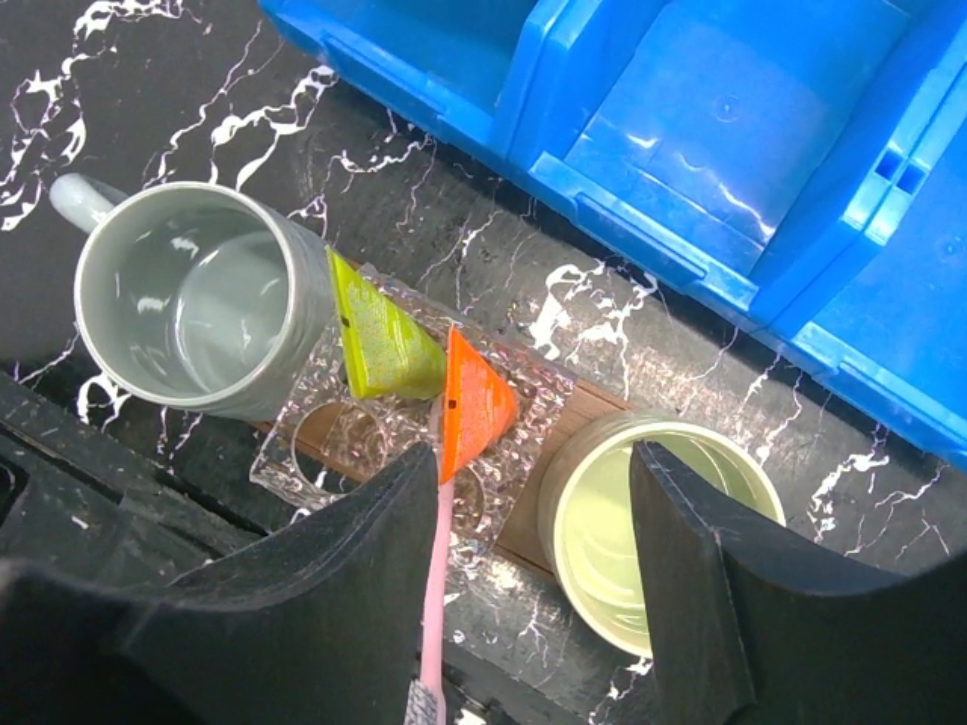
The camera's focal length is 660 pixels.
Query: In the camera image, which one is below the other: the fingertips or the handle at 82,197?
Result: the fingertips
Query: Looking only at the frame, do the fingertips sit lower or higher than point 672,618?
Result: higher
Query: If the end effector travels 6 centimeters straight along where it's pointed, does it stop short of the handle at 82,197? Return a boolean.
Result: true
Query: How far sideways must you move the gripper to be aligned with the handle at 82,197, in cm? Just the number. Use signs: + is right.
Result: -18.1
